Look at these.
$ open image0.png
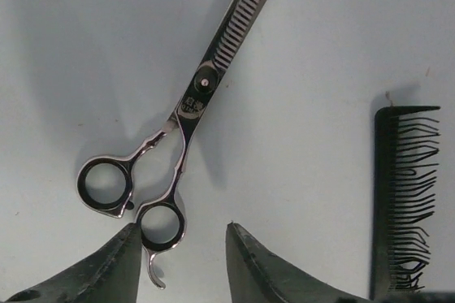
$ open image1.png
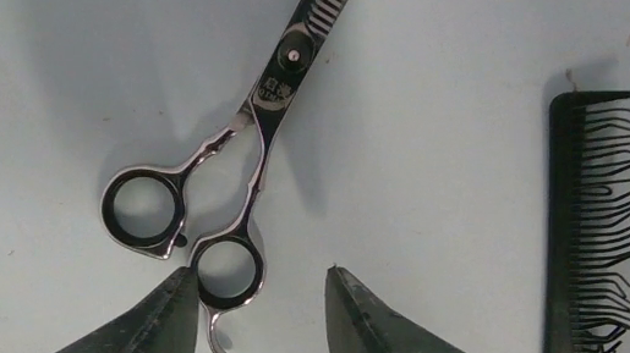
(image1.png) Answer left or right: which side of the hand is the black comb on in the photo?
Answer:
Right.
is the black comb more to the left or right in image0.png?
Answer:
Right.
